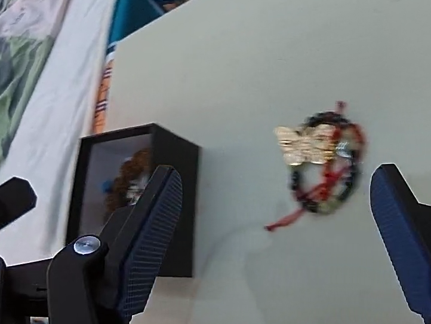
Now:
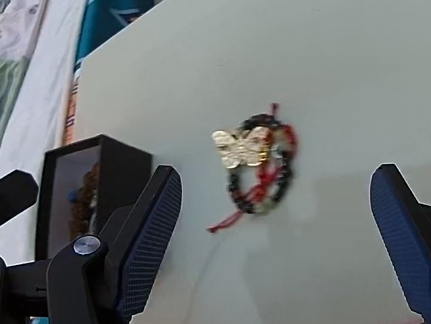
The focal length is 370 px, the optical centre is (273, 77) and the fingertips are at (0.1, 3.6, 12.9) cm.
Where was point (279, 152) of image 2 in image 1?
[347, 151]
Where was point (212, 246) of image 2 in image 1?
[269, 245]
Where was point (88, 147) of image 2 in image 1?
[132, 136]
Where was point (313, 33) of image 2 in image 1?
[380, 34]
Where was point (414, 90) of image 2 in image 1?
out of view
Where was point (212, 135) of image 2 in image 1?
[273, 130]
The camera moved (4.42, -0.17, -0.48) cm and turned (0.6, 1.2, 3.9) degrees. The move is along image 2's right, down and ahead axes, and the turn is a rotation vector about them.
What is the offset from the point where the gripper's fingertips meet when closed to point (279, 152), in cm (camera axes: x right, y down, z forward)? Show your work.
Same point in image 1: (347, 151)
Lens distortion: small
With the camera's turn undone = (347, 151) rotated by (-0.6, -1.2, -3.9) degrees = (344, 150)
Disparity in x = 344 - 279 = 65 px
Pixels from centre = 344 - 273 = 71 px
Depth = (focal length * move right - pixels from centre * move ahead) / disparity = (370 * 4.42 - 71 * (-0.48)) / 65 = (1635.4 - (-34.08)) / 65 = 1669.48 / 65 = 25.7 cm
Right of the camera = (x - centre x) * depth / focal length = (279 - 273) * 25.7 / 370 = 0.4 cm
Down from the camera = (y - centre y) * depth / focal length = (152 - 77) * 25.7 / 370 = 5.2 cm
Offset = (right, down, depth) - fingertips = (0.4, 5.2, 25.7) - (0.1, 3.6, 12.9) = (0.3, 1.6, 12.8) cm
Between the fingers? no
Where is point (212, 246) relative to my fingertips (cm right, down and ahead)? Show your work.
Same point in image 1: (269, 245)
Lens distortion: too large to triangulate
Estimated depth: about 24.7 cm
Right of the camera: about -4.4 cm
Down from the camera: about 12.3 cm
Offset = (right, down, depth) - fingertips = (-4.4, 12.3, 24.7) - (0.1, 3.6, 12.9) = (-4.5, 8.7, 11.8) cm
Between the fingers? no
